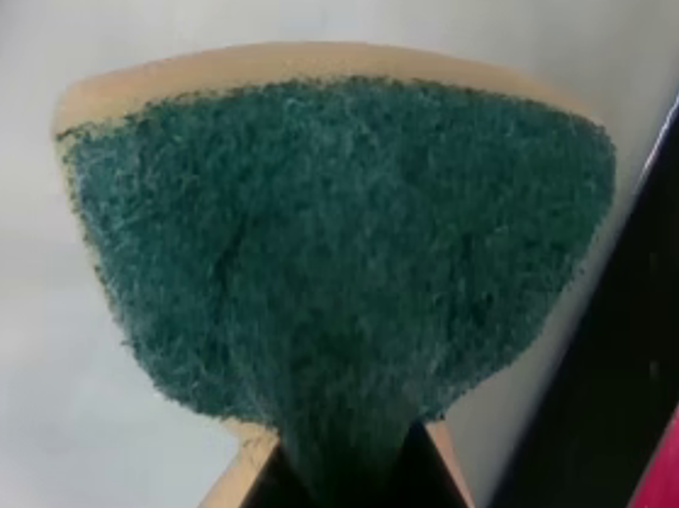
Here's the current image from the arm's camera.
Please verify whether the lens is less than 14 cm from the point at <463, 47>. no
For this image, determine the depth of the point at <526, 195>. I'd say 9.2 cm.
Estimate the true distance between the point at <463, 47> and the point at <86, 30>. Roughly 8.6 cm in a straight line.
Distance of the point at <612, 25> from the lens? Estimated at 18.7 cm.
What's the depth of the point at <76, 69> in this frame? It's about 17.3 cm away.
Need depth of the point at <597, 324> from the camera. That's 19.8 cm.
